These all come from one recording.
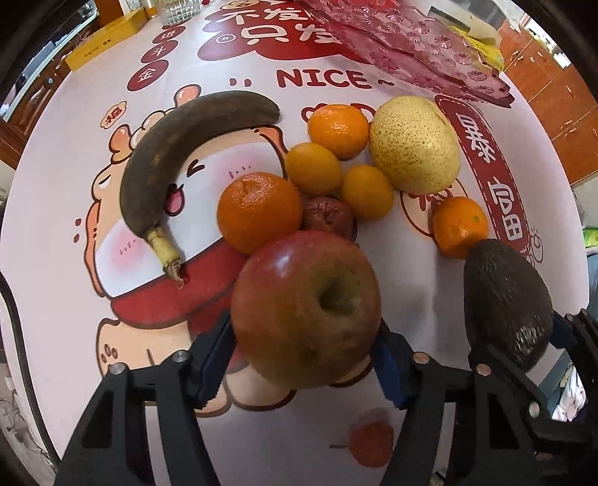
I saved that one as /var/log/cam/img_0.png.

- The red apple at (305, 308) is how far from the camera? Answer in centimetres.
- About 7.1 centimeters
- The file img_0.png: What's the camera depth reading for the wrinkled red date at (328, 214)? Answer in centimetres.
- About 11.9 centimeters
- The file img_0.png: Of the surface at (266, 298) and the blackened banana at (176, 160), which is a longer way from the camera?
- The blackened banana at (176, 160)
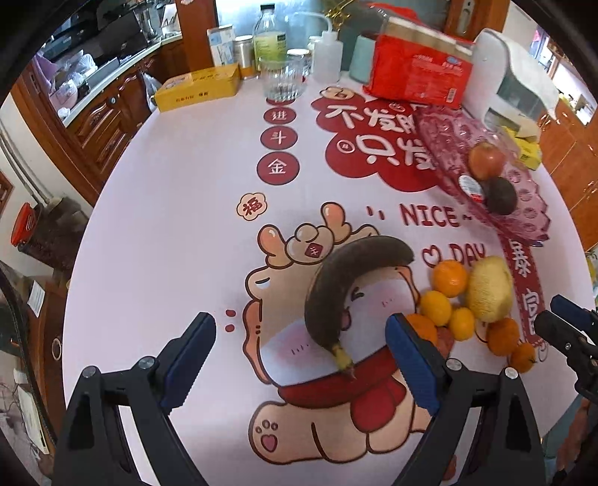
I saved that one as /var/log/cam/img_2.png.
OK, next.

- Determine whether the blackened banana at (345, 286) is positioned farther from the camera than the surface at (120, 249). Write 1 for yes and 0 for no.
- 0
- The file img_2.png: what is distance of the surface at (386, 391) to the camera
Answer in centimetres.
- About 17.3 centimeters
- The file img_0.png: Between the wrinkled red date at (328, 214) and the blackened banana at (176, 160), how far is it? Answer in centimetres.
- About 10.8 centimeters
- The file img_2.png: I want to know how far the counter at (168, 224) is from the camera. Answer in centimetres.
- About 24.6 centimeters
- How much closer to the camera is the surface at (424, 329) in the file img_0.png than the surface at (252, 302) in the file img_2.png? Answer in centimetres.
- 7.3 centimeters
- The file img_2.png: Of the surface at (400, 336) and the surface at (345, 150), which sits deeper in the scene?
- The surface at (345, 150)
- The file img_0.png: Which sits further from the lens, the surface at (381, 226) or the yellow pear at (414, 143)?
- The surface at (381, 226)
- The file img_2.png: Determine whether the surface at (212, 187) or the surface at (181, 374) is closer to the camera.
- The surface at (181, 374)
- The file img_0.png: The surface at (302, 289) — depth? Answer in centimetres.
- About 7.3 centimeters
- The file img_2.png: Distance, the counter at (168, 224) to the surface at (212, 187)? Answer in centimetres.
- About 7.1 centimeters
